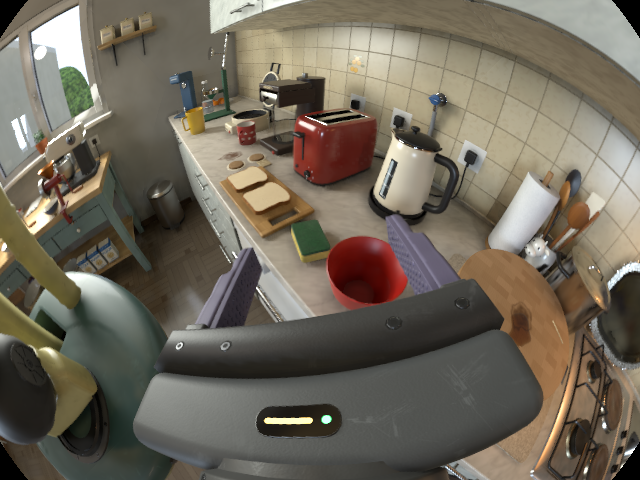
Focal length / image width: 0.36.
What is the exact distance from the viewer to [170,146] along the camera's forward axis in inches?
59.23

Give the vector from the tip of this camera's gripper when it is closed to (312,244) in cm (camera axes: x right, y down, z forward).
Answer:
(-1.6, 0.6, 33.0)

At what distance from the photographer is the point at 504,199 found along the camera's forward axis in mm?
542

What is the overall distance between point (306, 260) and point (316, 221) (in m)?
0.10

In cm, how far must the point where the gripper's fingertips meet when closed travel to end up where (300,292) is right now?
30.6

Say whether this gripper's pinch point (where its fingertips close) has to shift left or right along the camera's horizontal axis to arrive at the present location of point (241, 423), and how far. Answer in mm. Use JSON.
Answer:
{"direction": "left", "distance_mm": 18}

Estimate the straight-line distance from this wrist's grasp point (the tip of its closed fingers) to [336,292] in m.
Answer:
0.21

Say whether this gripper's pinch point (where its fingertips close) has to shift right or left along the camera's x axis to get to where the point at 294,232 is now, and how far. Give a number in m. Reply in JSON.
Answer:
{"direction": "left", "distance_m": 0.057}

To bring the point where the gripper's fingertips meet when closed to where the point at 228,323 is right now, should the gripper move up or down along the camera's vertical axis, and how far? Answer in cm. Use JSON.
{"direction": "down", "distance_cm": 3.7}

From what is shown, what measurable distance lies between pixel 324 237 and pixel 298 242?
58mm

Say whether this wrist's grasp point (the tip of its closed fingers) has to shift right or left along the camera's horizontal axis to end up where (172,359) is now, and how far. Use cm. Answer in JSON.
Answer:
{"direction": "left", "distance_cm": 5.0}

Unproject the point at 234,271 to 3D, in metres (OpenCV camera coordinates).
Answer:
(-0.050, 0.019, 0.127)

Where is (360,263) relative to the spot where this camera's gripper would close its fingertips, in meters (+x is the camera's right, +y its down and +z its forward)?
(0.080, 0.043, 0.291)

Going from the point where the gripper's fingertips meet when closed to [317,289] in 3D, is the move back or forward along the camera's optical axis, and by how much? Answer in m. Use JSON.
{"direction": "forward", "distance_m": 0.294}

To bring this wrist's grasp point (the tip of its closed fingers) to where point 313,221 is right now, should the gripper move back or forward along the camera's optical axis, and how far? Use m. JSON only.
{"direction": "forward", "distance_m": 0.378}

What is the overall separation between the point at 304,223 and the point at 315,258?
9.0cm

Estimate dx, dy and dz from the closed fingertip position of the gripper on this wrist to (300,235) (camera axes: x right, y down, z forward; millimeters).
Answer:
(-43, -13, 346)

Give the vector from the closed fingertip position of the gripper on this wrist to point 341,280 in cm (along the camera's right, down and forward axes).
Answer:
(4.1, 7.5, 28.1)

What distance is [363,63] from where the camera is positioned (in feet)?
2.26

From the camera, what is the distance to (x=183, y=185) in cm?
181.0
